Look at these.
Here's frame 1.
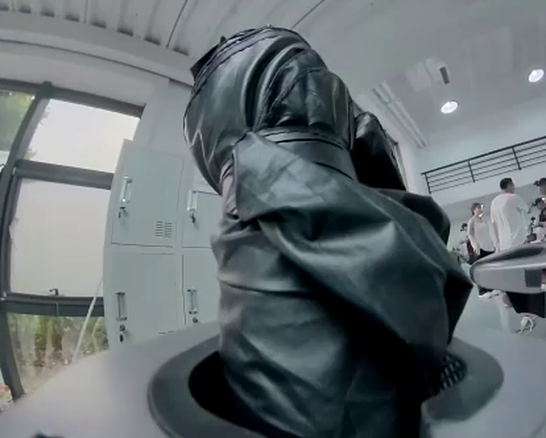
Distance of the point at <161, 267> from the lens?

From the viewpoint of this photo, the point at <161, 267> is 82.2 centimetres away.

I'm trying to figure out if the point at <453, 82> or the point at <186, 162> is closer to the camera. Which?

Between the point at <453, 82> and the point at <186, 162>, the one closer to the camera is the point at <186, 162>.

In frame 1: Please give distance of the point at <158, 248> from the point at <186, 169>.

The segment joining the point at <158, 248> and the point at <186, 169> has a length of 38.8 centimetres.

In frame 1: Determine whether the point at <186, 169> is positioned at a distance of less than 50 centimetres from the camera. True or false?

False

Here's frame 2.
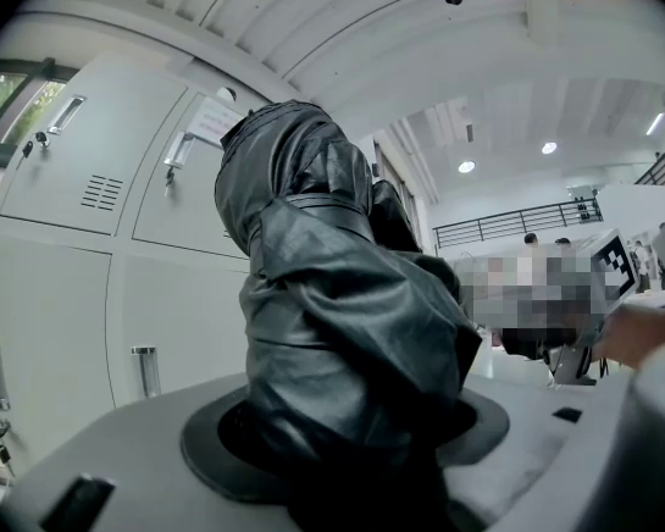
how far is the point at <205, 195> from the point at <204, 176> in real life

The actual distance between the point at <204, 176> and the point at <205, 195> is close to 4.9 centimetres.

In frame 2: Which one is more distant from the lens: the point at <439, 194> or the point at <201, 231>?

Of the point at <439, 194> and the point at <201, 231>, the one with the larger depth is the point at <439, 194>.

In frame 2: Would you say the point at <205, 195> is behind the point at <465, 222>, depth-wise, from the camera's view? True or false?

False

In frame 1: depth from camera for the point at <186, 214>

The point at <186, 214> lies at roughly 93.6 centimetres from the camera.

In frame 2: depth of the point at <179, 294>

The depth at the point at <179, 294> is 28.9 centimetres.

